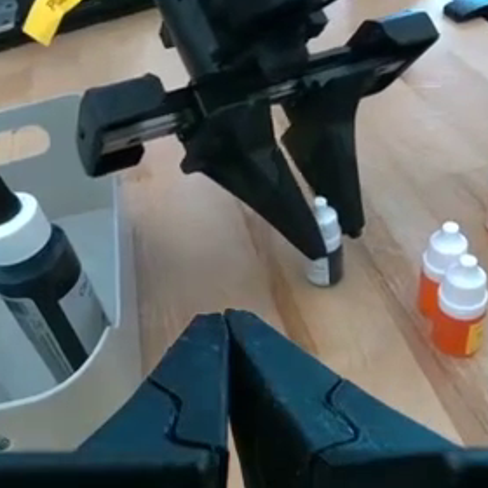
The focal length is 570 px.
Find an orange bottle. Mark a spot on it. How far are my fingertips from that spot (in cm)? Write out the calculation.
Where the fingertips would meet: pixel (218, 326), depth ~ 11.0 cm
Orange bottle: pixel (462, 297), depth ~ 21.7 cm
Forward = object depth - fingertip depth = 21.7 - 11.0 = 10.7 cm
Right of the fingertips ~ 10.5 cm
Down from the fingertips ~ 0.8 cm
Distance = sqrt(forward**2 + right**2 + down**2) = sqrt(10.7**2 + 10.5**2 + 0.8**2) = 15.0 cm
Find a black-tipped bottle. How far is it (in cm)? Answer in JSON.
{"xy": [32, 264], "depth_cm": 19.7}
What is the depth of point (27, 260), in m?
0.197
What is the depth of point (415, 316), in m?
0.259
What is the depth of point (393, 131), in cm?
36.3
